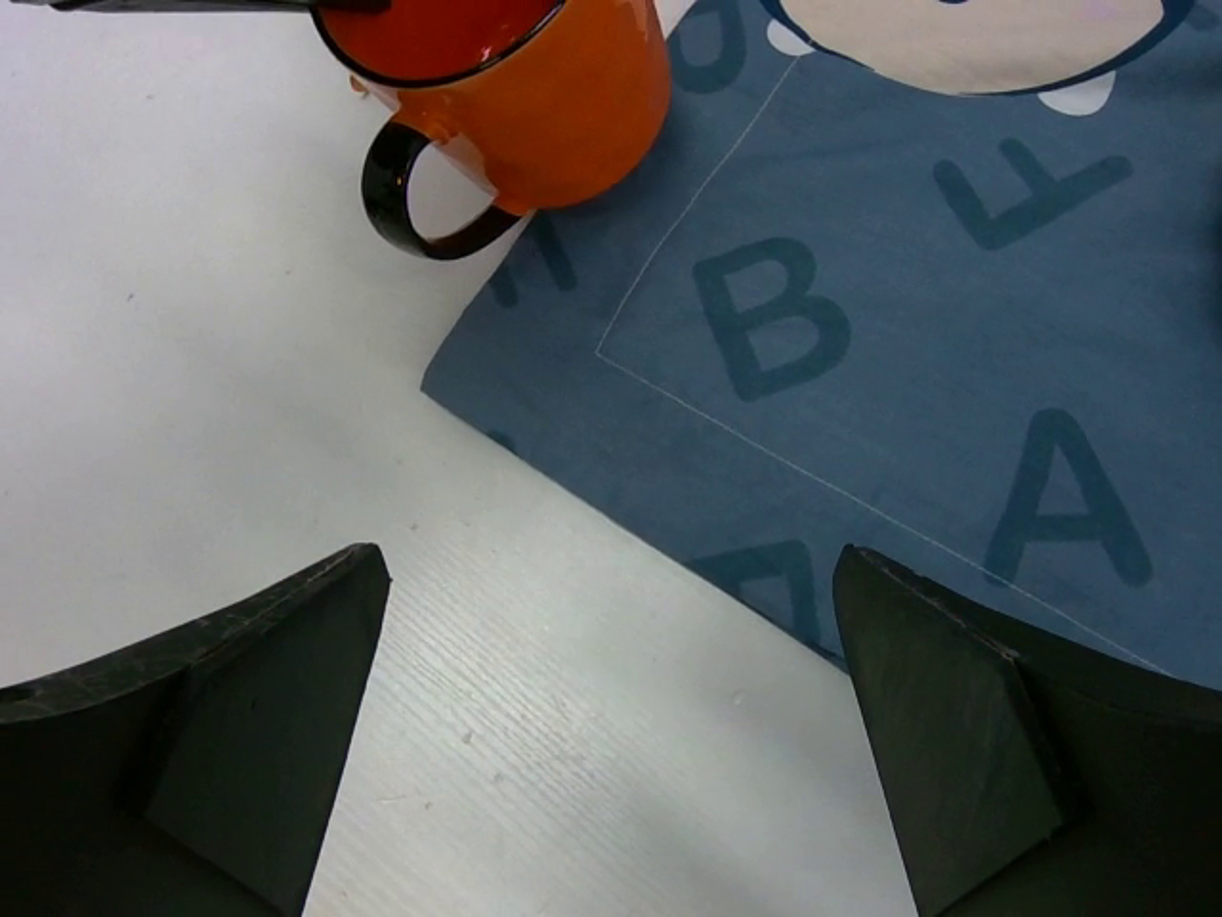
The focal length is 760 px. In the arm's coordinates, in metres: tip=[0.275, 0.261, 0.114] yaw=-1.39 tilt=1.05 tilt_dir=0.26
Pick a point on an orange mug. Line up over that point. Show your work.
Orange mug: pixel (541, 96)
Going straight down, the gripper lands at: (655, 577)
Error right in the picture ≈ -0.021 m
Error up in the picture ≈ 0.124 m
Picture right, in the arm's axes = (cos(yaw), sin(yaw)) = (cos(-1.39), sin(-1.39)) = (0.180, -0.984)
Picture up, in the arm's axes = (-sin(yaw), cos(yaw)) = (0.984, 0.180)
Move = error right * picture right + error up * picture up = -0.021 * (0.180, -0.984) + 0.124 * (0.984, 0.180) = (0.118, 0.043) m
Target = tip + move = (0.275, 0.261) + (0.118, 0.043) = (0.393, 0.304) m
Distance to move = sqrt(0.118^2 + 0.043^2) = 0.126 m
Lined up already (within 0.02 m)? 0.126 >= 0.02, so no
